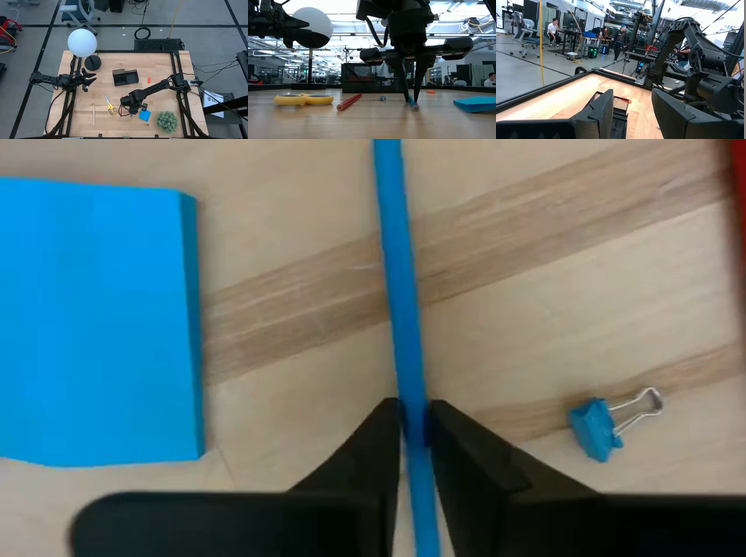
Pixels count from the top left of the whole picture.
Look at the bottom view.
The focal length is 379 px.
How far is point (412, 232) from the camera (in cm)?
9.7
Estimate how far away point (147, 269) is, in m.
0.10
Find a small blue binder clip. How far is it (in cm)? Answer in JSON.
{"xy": [600, 423], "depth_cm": 9.9}
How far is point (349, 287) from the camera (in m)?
0.10
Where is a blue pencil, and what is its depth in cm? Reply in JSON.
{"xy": [394, 277], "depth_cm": 9.7}
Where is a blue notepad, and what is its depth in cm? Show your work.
Location: (95, 318)
Edges: (102, 186), (102, 466)
Apparent size = 466 - 186 = 280 px
Real size ≈ 7.5 cm
Distance = focal length × real size / apparent size = 379 × 7.5 / 280 = 10.2 cm
